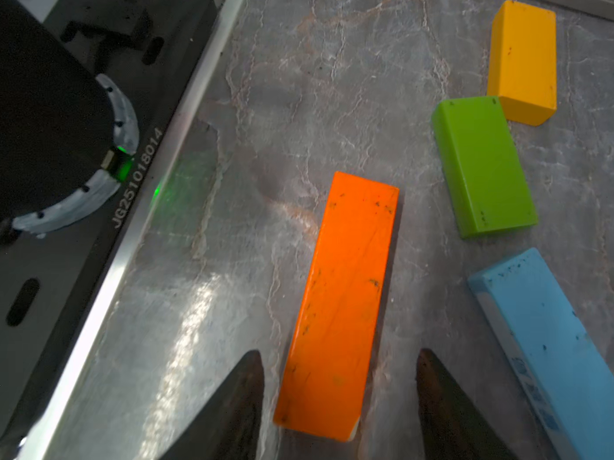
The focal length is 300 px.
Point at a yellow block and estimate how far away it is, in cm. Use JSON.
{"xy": [523, 56], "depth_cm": 15.1}
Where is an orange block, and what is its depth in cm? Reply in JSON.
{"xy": [349, 298], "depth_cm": 11.3}
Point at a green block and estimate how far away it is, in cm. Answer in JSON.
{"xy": [483, 164], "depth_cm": 13.2}
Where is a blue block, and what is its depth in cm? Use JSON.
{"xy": [565, 362], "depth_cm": 11.2}
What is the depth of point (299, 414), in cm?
10.1
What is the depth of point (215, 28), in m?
0.16
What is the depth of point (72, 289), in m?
0.11
